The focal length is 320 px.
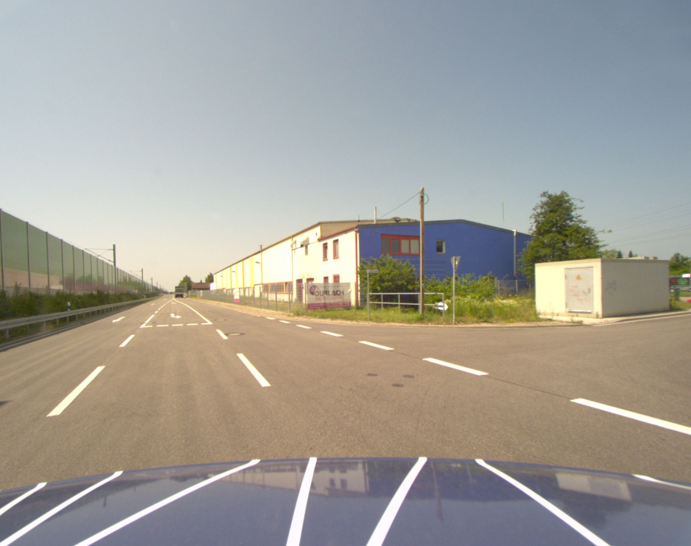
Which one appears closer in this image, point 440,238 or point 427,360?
point 427,360

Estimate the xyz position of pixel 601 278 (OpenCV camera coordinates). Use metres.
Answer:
(11.98, 0.34, 16.79)

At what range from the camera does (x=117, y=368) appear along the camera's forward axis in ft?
21.8

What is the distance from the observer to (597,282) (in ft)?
55.5

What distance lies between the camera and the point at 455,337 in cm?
1288

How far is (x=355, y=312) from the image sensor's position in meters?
21.1

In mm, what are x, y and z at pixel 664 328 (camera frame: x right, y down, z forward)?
(13448, 2459, 15222)

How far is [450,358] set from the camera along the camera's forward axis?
8.51 meters

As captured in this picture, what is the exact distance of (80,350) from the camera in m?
9.18

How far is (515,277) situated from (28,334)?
122 feet

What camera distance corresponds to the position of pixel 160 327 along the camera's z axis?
15378mm

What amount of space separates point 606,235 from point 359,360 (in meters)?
29.4

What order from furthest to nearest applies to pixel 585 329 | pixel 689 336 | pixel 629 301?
1. pixel 629 301
2. pixel 585 329
3. pixel 689 336

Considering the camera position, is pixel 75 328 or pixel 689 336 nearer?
pixel 689 336

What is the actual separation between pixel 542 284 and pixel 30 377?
21710 mm

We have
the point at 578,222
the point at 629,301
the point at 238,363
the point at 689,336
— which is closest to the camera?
the point at 238,363

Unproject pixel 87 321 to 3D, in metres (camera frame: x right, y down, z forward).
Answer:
(-17.59, 3.26, 20.06)

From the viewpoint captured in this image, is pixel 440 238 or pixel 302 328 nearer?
pixel 302 328

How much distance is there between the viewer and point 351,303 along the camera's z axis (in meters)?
23.0

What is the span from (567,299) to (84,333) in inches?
948

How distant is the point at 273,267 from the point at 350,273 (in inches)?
911

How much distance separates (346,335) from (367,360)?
197 inches

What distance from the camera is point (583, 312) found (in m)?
17.3
